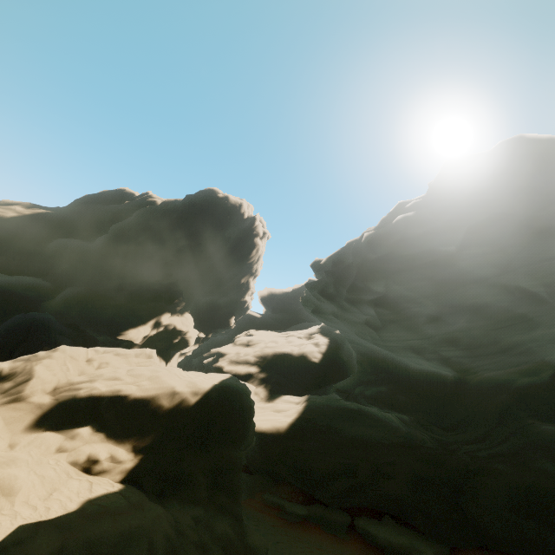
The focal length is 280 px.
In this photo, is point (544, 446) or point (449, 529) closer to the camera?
point (449, 529)

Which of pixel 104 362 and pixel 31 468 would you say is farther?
pixel 104 362

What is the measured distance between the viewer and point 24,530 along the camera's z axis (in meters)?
4.62

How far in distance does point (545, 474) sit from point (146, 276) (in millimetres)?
37188

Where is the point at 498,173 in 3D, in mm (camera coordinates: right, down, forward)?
(8077, -3824, 10156)

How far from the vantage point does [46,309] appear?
27500 mm

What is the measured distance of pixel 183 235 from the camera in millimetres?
35438

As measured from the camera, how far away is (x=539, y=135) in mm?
9102

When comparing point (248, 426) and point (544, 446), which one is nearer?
point (248, 426)

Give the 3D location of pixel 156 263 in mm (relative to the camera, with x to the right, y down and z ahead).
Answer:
(-15026, -1777, 34469)

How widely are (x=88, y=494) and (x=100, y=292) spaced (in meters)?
28.1

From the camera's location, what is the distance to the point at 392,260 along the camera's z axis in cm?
979

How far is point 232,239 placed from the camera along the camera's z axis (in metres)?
42.5

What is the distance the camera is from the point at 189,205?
36.9 meters

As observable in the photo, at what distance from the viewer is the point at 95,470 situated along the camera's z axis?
6949 millimetres

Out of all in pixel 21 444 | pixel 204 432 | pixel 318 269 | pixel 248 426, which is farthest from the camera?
pixel 318 269

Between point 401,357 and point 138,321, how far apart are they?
970 inches

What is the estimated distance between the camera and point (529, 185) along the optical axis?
8914 millimetres

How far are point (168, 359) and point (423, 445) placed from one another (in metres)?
26.3

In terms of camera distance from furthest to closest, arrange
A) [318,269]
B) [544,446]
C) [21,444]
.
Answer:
[544,446], [318,269], [21,444]

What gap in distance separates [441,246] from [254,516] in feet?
61.8

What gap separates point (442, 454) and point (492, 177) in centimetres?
1671

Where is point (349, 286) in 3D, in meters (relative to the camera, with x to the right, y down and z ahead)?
(2.94, 0.37, 11.27)
